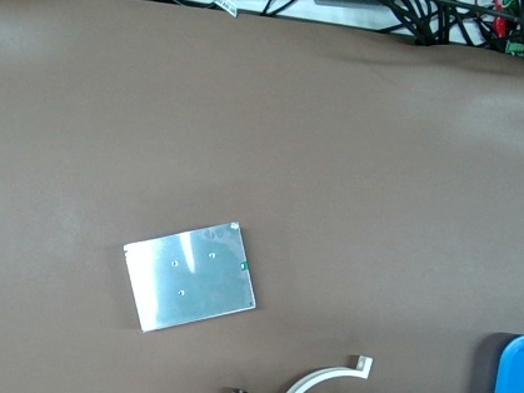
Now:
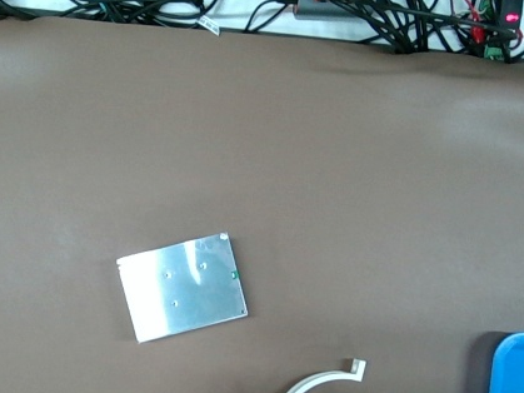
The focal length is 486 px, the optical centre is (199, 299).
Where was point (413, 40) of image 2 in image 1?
[434, 32]
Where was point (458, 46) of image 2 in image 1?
[479, 40]
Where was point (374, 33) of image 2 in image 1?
[396, 21]
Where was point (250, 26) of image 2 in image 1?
[268, 9]
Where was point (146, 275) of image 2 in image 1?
[154, 263]
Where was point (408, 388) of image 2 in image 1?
[413, 387]
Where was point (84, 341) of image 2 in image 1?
[86, 328]
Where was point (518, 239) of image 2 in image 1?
out of view
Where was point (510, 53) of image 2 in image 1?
out of view
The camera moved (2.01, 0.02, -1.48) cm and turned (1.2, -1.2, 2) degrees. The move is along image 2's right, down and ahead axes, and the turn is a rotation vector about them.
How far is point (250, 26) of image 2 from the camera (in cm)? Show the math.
Same point in image 1: (268, 9)
Lens distortion: small
Without the rotation = (268, 9) rotated by (-1.2, 1.2, -2) degrees = (268, 19)
Shift in x = 268 − 250 = 18 px
Pixels from centre = 268 − 199 = 69 px
Depth = (focal length × move right − pixels from centre × move ahead) / shift = (486 × 2.01 − 69 × (-1.48)) / 18 = (976.86 − (-102.12)) / 18 = 1078.98 / 18 = 59.9 cm
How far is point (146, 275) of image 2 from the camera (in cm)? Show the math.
Same point in image 1: (154, 263)
Lens distortion: small
Without the rotation = (154, 263) rotated by (-1.2, 1.2, -2) degrees = (163, 275)
Shift in x = 163 − 146 = 17 px
Pixels from centre = 163 − 199 = -36 px
Depth = (focal length × move right − pixels from centre × move ahead) / shift = (486 × 2.01 − (-36) × (-1.48)) / 17 = (976.86 − 53.28) / 17 = 923.58 / 17 = 54.3 cm
